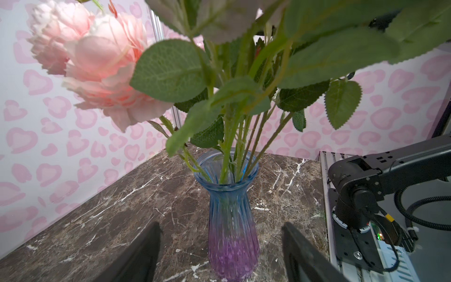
Tool tip moves 6 cm along its heading. Still short of the vase located at [234, 248] afterwards?
Yep.
What direction, left or right, puts the gripper in line with the vase located at [234, 248]?
Right.
Based on the wrist camera, what up or down move of the end effector aligns it with the vase located at [234, 248], in centimetres?
18.9 cm down.
